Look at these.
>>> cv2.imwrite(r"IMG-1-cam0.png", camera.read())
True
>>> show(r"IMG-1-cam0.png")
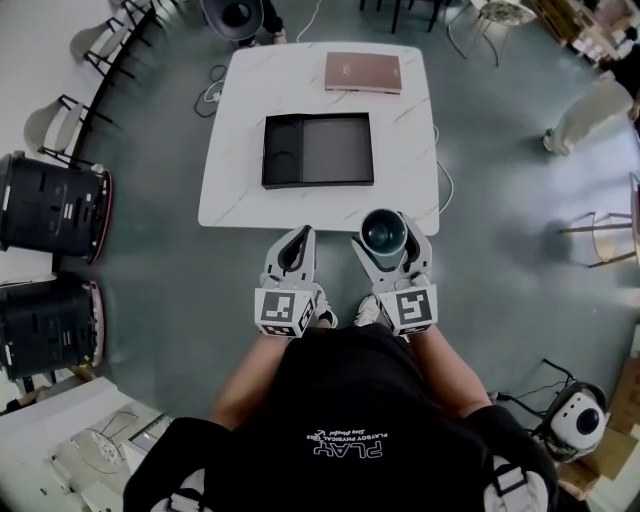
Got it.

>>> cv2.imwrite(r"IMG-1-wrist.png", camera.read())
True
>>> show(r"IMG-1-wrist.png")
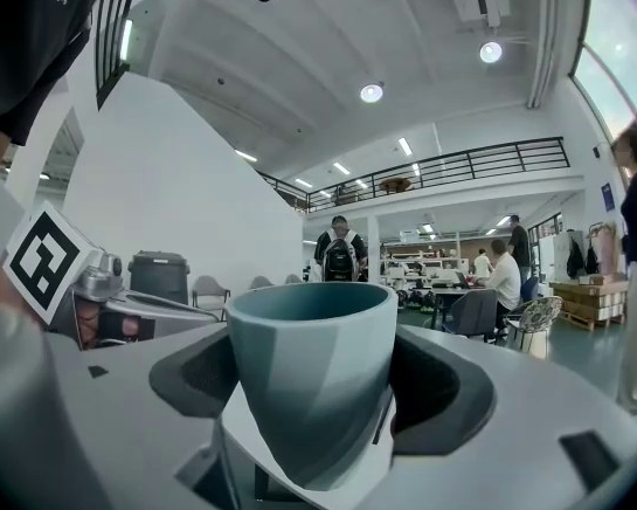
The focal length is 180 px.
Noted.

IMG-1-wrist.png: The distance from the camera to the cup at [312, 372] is 0.06 metres.
